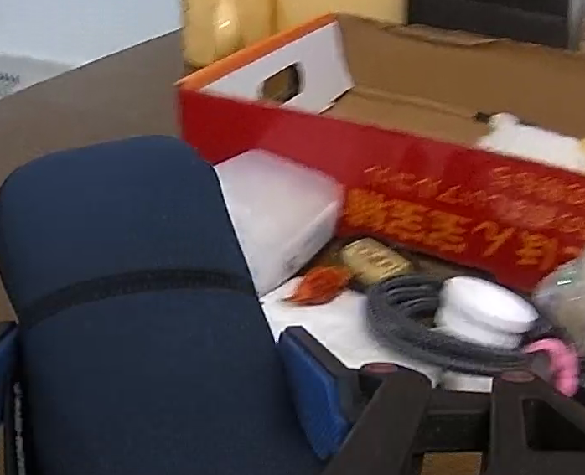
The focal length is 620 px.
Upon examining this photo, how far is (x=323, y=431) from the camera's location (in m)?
0.106

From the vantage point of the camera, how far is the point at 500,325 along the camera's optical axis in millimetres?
250

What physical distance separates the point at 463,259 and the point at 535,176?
60mm

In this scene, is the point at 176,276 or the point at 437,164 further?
the point at 437,164

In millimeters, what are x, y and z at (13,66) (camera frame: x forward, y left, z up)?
(1256, 613, 382)

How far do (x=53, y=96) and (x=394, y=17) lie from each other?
34.9 centimetres

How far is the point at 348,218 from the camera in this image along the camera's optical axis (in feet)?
1.091

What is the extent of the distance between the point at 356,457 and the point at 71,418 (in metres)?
0.060

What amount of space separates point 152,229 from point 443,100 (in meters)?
0.423

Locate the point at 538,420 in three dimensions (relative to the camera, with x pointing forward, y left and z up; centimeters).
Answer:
(8.9, -3.9, -2.8)

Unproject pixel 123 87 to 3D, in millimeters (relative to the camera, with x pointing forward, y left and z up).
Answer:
(563, 157, 142)

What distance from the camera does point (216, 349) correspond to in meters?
0.119

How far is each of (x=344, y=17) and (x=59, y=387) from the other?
46.1 cm

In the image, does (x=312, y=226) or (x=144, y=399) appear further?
(x=312, y=226)

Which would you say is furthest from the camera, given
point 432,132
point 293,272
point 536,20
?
point 536,20

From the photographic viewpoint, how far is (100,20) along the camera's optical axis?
3.527 feet

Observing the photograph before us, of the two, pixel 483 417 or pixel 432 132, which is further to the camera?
pixel 432 132

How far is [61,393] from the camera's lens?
11.1 cm

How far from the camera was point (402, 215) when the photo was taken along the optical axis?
31.5 cm

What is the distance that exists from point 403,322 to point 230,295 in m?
0.113

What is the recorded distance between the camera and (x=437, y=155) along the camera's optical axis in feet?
0.948

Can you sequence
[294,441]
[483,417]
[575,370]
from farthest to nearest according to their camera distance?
[575,370], [294,441], [483,417]

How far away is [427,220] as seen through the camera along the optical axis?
0.310 m
